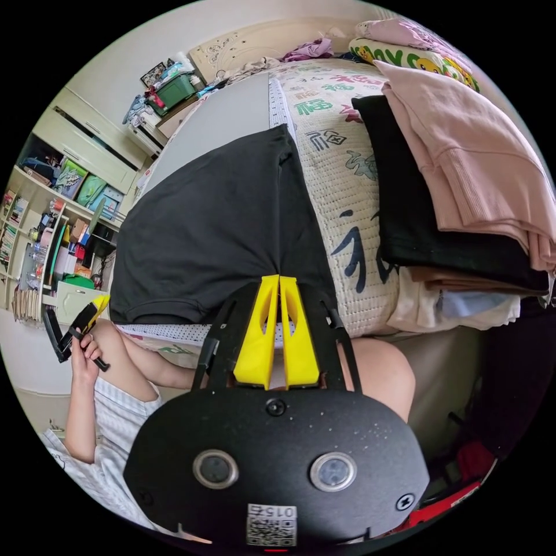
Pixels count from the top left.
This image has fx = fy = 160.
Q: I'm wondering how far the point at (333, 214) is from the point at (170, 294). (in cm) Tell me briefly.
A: Measured point to point, the point at (170, 294) and the point at (333, 214) are 25.3 cm apart.
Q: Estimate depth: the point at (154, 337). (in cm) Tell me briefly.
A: Along the camera's viewing axis, the point at (154, 337) is 25.5 cm out.
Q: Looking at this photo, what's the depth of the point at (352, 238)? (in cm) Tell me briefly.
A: Measured from the camera, the point at (352, 238) is 17.5 cm away.
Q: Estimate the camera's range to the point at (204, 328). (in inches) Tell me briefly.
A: The point at (204, 328) appears at a camera distance of 8.2 in.
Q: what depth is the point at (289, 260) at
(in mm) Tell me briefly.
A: In camera coordinates, the point at (289, 260) has a depth of 181 mm.
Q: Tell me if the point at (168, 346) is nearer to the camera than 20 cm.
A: Nope
